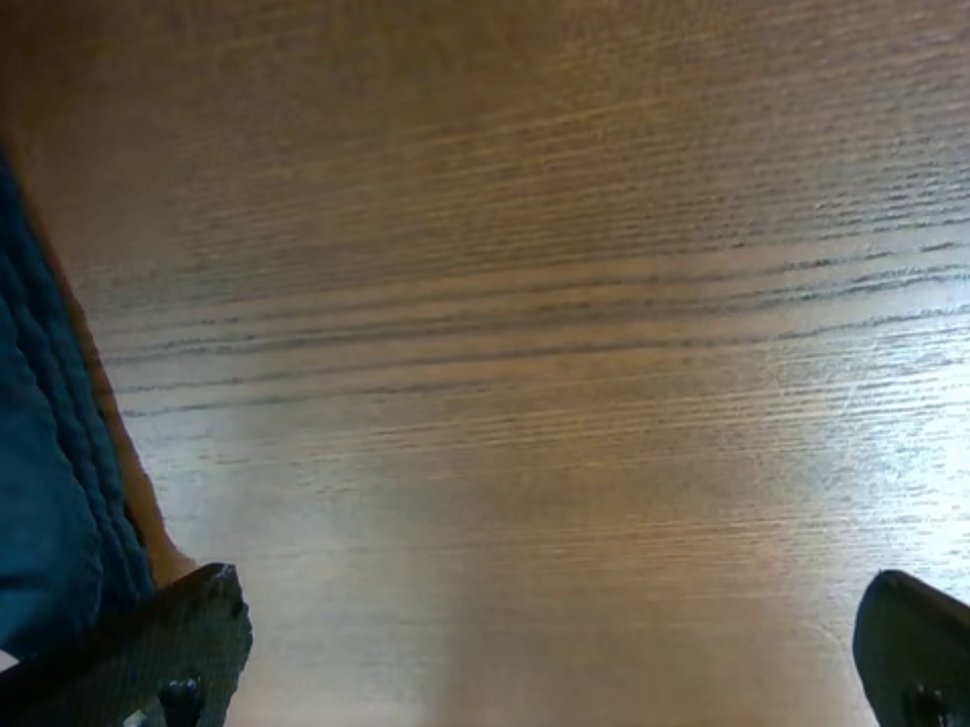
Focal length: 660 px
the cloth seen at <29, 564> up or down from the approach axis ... Down
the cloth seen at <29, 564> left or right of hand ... Left
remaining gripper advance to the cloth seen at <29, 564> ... 13.4 cm
